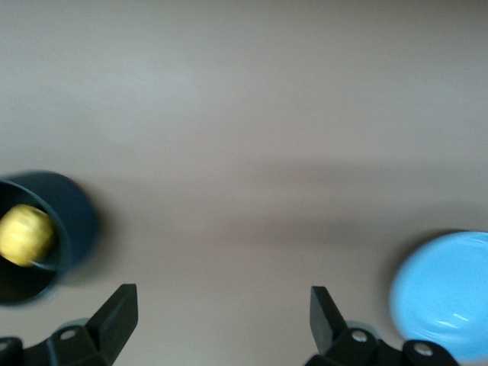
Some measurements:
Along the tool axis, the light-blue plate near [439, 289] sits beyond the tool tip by 248 millimetres.
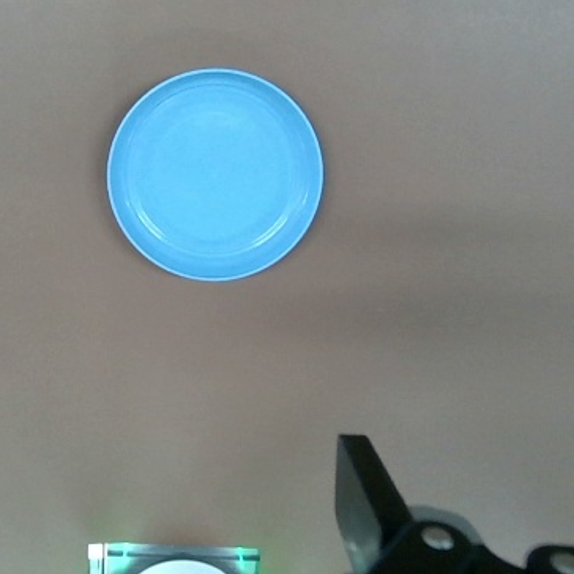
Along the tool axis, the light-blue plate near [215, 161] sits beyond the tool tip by 426 millimetres.
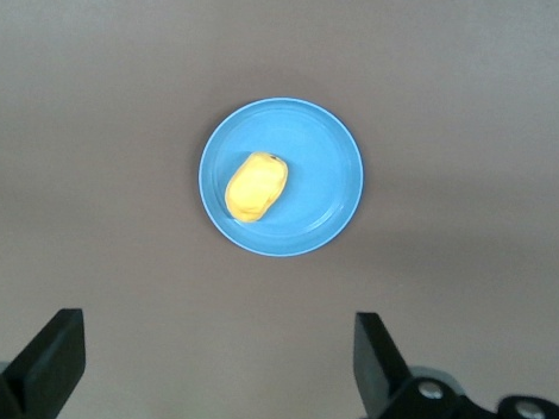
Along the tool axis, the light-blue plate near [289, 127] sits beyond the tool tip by 409 millimetres.
